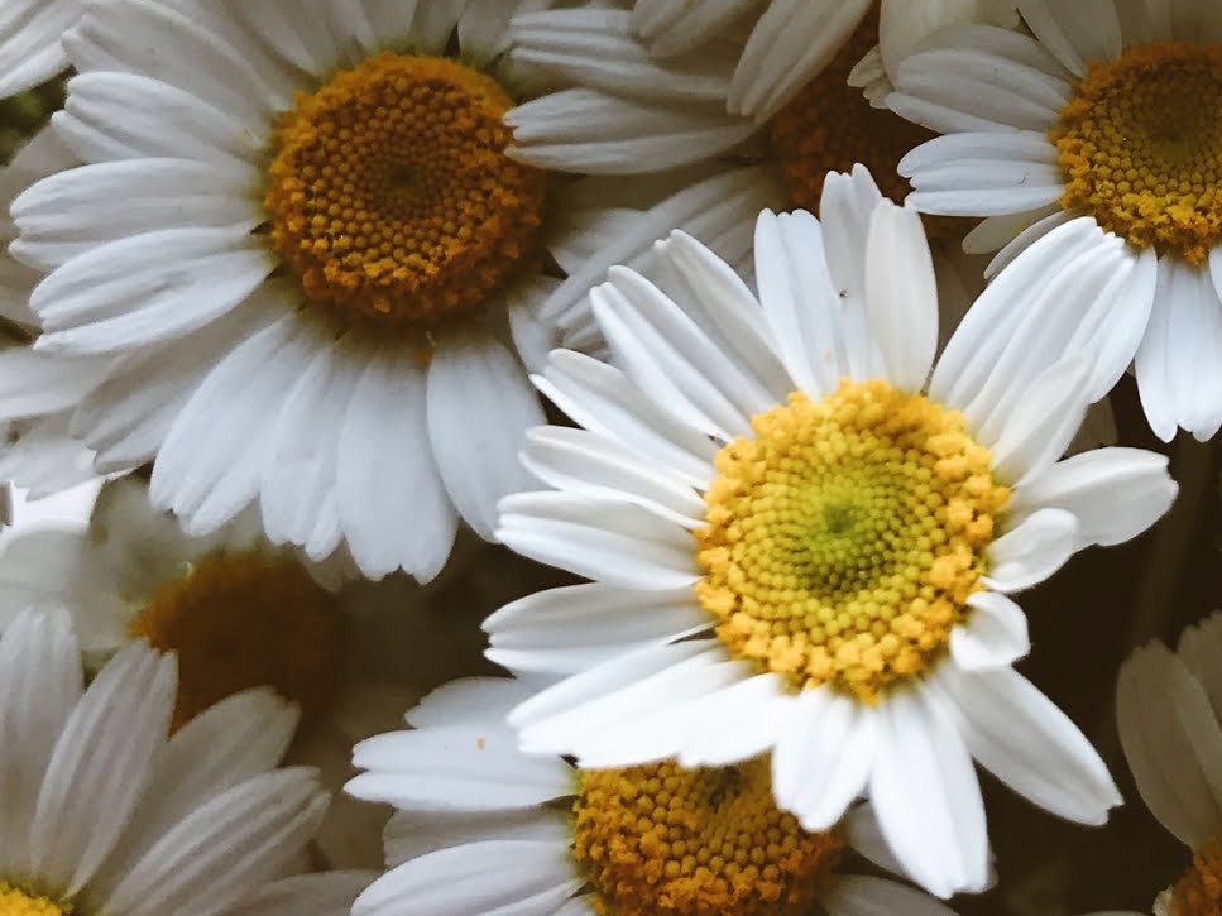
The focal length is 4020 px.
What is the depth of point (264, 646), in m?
0.209
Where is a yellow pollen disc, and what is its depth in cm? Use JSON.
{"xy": [847, 536], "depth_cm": 17.4}
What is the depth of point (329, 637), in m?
0.211
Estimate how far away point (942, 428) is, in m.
0.176
